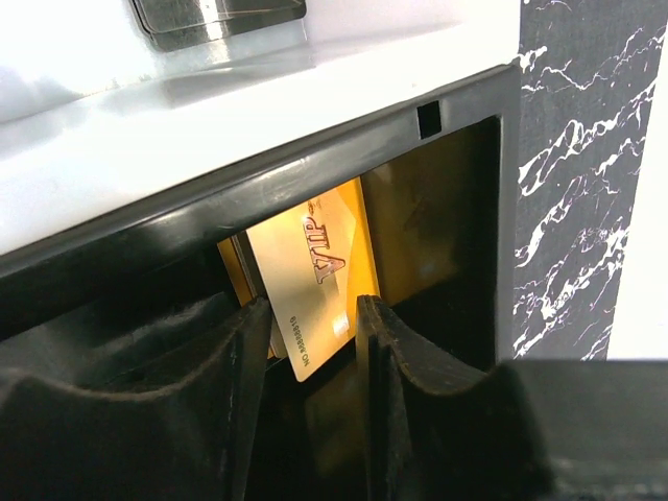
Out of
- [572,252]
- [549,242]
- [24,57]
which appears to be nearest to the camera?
[24,57]

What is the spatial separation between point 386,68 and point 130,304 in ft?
0.370

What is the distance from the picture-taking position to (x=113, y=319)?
137mm

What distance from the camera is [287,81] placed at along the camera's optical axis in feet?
0.218

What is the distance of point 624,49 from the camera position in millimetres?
292

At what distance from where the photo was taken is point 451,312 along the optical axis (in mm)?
152

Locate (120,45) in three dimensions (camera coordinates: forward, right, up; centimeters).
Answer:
(11.6, -6.1, 6.0)

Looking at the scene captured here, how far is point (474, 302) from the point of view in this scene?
0.140m

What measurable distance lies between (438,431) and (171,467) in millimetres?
40

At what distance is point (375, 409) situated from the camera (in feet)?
0.308

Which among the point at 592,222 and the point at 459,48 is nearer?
the point at 459,48

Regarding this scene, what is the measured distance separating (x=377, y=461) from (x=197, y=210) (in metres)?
0.068

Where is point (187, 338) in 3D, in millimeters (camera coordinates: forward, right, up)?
(154, -56, -32)

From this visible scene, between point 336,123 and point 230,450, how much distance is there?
71 millimetres

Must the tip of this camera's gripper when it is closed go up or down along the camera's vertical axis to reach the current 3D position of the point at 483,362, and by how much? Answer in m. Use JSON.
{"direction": "down", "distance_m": 0.023}

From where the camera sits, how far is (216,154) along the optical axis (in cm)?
6.3

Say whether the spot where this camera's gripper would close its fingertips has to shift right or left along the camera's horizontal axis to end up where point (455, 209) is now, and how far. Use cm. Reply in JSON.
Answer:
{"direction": "right", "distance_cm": 4.6}

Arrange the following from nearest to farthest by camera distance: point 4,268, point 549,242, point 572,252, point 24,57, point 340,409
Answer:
point 4,268 < point 24,57 < point 340,409 < point 549,242 < point 572,252

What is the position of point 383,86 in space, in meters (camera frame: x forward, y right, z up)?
(0.078, 0.009, 0.032)

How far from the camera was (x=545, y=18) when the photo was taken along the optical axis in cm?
22.8

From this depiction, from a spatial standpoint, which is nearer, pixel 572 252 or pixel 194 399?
pixel 194 399

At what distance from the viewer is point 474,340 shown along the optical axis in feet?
0.490

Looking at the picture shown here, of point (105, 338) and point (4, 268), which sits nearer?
point (4, 268)

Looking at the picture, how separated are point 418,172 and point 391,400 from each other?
83 millimetres

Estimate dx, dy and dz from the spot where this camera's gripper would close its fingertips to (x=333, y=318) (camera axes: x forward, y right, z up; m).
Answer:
(0.016, 0.008, -0.009)

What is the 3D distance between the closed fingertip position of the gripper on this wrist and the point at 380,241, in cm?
3.9

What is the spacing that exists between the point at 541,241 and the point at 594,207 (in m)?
0.082
